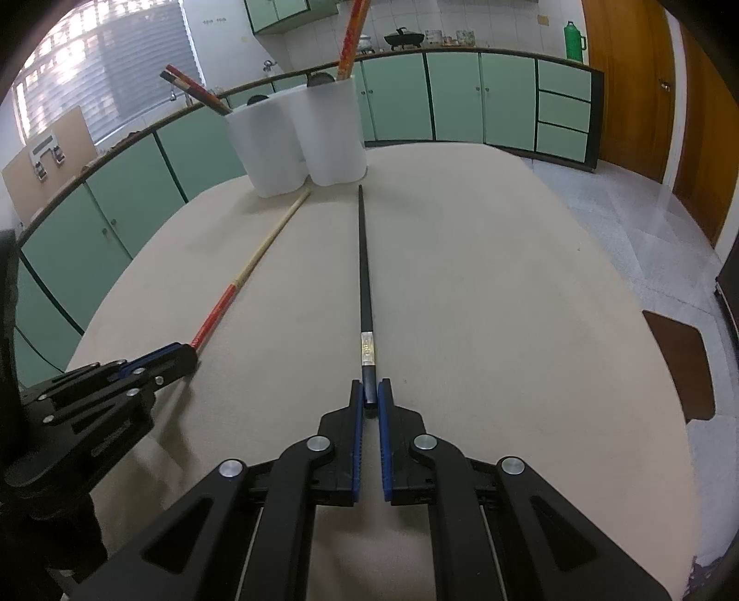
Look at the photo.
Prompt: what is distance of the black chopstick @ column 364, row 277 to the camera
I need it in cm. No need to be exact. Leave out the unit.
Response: 18

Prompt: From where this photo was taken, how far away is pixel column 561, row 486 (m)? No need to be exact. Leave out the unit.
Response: 0.08

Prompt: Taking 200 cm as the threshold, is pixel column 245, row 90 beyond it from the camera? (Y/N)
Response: N

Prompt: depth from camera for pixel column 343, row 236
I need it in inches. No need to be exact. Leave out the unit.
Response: 9

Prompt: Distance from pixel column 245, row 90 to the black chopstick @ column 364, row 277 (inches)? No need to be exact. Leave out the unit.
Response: 73

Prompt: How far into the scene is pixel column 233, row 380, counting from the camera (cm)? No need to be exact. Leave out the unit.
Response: 15

